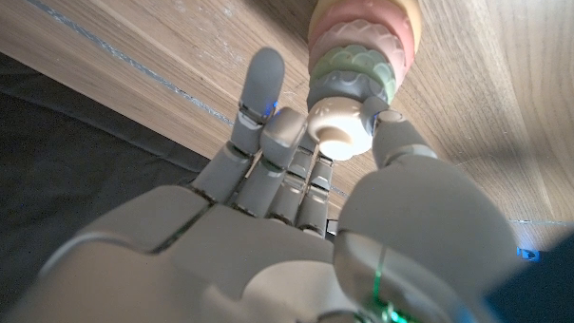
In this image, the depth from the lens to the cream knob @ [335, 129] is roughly 5.1 in.
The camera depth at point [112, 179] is 19.3 in.
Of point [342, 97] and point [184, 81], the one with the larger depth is point [184, 81].
